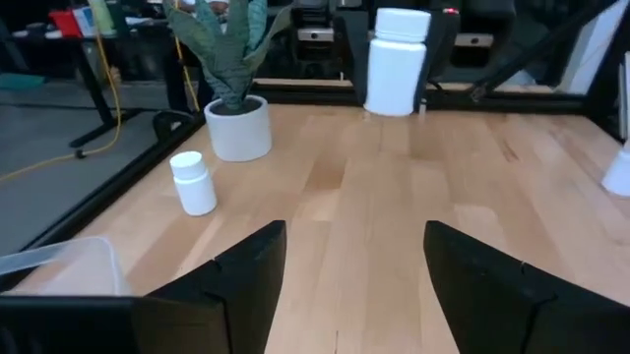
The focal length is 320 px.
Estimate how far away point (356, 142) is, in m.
0.524
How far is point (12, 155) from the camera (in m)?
2.184
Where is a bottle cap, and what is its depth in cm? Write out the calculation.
Position in the image: (189, 168)
Endpoints: (173, 170), (202, 160)
Span in pixels = sqrt((202 - 173)^2 + (170 - 160)^2) = 31 px
Physical span: about 3.2 cm
Depth = focal length * physical span / span in pixels = 320 * 3.2 / 31 = 33.0 cm
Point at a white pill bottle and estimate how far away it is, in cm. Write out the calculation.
Position in the image: (401, 28)
Endpoints: (368, 58), (422, 65)
Span in pixels = sqrt((422 - 368)^2 + (65 - 58)^2) = 54 px
Physical span: about 3.8 cm
Depth = focal length * physical span / span in pixels = 320 * 3.8 / 54 = 22.5 cm
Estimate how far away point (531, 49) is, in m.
0.540
